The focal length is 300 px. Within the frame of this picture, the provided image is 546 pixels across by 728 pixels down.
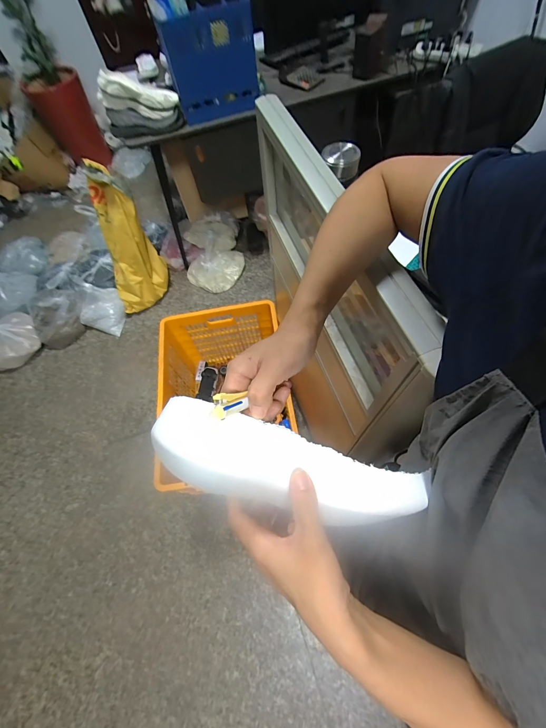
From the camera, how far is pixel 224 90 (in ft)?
3.600

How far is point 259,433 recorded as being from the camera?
26.0 centimetres

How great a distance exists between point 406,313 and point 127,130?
1.351 m

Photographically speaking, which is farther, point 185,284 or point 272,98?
point 185,284

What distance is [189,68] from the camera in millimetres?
1034

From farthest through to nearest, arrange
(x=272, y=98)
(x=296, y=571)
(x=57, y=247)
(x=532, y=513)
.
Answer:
1. (x=57, y=247)
2. (x=272, y=98)
3. (x=296, y=571)
4. (x=532, y=513)

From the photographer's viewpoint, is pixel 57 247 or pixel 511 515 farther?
pixel 57 247

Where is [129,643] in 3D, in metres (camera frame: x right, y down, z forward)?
(-0.481, 0.938, 1.002)

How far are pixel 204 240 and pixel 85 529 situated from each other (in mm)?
1456

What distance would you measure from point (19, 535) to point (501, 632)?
5.168ft

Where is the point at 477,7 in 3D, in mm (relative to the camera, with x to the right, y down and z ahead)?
(831, -1452, 1217)

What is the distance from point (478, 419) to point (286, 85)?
1.536 meters

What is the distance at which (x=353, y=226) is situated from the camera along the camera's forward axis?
1.064ft

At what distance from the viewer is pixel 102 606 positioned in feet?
3.445

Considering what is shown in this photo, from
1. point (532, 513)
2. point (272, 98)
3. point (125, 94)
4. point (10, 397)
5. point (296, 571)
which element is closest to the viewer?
point (532, 513)

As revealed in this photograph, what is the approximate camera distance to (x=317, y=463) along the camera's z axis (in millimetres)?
262

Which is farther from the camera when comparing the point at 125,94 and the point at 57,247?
the point at 57,247

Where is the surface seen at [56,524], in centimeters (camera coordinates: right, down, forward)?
(-85.4, 63.4, 117.9)

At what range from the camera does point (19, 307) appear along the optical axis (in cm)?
153.9

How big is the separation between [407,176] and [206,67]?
1151mm

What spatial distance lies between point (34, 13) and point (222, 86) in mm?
1323

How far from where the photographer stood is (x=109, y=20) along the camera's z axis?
1.630m

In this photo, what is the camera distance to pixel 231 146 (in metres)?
1.255
